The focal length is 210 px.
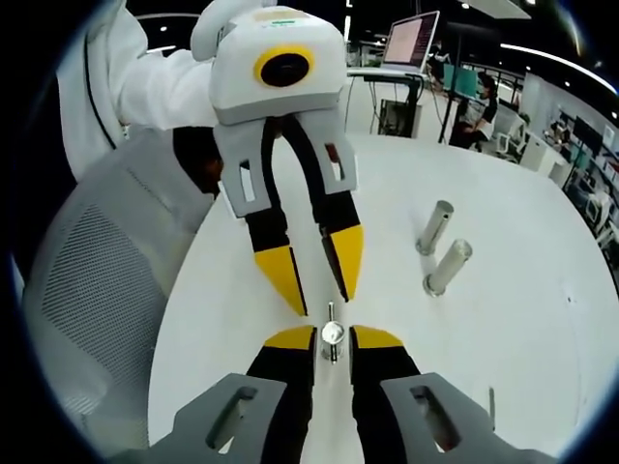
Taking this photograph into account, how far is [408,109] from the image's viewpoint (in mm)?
644

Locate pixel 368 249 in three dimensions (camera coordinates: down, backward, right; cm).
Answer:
(1.5, -22.2, 5.2)

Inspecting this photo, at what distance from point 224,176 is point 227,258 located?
0.443ft

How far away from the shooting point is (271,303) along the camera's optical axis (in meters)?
0.18

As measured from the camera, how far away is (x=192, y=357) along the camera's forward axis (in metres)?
0.14

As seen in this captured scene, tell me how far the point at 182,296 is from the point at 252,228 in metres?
0.15

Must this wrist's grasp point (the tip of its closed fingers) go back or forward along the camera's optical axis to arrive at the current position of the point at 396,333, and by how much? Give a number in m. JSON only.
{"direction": "forward", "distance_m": 0.033}

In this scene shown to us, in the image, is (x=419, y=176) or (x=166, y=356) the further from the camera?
(x=419, y=176)

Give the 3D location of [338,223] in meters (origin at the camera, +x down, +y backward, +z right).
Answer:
(-0.008, -0.121, 0.009)

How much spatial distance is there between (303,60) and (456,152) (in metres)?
0.54

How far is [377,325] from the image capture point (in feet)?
0.54

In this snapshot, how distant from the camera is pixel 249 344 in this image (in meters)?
0.15

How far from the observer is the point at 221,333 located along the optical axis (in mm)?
158

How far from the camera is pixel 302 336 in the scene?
0.10 meters

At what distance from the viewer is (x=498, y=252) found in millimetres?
209

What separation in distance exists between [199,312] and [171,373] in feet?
0.25

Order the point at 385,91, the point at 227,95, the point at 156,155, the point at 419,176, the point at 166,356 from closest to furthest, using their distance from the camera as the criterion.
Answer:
the point at 227,95, the point at 166,356, the point at 156,155, the point at 419,176, the point at 385,91

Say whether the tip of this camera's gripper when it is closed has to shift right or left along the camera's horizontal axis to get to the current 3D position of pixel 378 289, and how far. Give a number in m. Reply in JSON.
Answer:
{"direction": "right", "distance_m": 0.051}

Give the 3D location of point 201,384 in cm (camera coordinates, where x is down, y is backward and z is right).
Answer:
(13.1, -12.3, -10.6)

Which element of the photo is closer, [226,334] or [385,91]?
[226,334]

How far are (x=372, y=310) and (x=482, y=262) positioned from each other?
0.534 feet

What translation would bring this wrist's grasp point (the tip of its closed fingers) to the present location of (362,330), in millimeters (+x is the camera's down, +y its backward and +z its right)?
(-11, 24, 18)

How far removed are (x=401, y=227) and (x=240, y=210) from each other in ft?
0.65

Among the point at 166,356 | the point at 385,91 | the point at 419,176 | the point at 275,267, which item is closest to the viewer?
the point at 275,267

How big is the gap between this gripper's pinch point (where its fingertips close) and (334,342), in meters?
0.02

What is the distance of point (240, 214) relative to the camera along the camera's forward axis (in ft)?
0.36

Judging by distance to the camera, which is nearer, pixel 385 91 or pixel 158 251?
pixel 158 251
